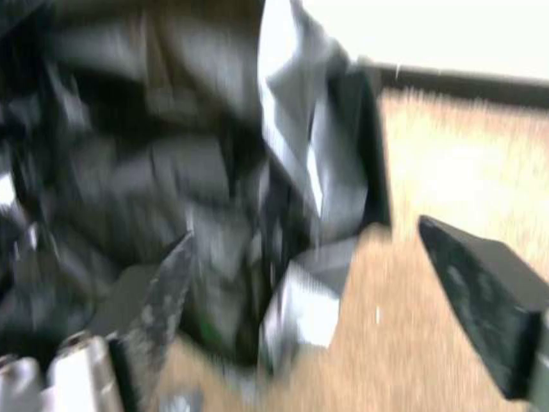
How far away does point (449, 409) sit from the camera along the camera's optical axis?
1.262 feet

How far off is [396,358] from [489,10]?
480 mm

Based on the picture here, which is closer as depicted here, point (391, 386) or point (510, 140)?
point (391, 386)

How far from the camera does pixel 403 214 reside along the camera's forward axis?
52.2cm

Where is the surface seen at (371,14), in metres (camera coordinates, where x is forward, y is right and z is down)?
(0.592, 0.185, -0.275)

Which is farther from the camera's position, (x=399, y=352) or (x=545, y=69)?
(x=545, y=69)

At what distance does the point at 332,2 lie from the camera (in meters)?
0.60

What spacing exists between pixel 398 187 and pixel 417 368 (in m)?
0.24

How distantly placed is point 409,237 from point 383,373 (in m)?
0.17

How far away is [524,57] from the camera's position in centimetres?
57.2

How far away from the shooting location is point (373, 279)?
470 mm

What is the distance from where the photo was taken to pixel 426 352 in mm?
418

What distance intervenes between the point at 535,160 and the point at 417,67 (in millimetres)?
249

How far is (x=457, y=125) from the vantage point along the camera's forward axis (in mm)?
601

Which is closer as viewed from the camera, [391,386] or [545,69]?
[391,386]

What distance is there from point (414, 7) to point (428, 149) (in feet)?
0.65

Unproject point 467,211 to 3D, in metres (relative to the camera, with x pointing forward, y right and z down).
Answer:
(0.515, 0.325, 0.007)

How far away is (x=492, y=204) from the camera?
1.698ft

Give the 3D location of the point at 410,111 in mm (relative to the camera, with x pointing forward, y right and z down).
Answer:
(630, 278, -145)

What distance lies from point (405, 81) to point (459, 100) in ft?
0.38

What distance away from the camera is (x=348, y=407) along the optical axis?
0.40 meters
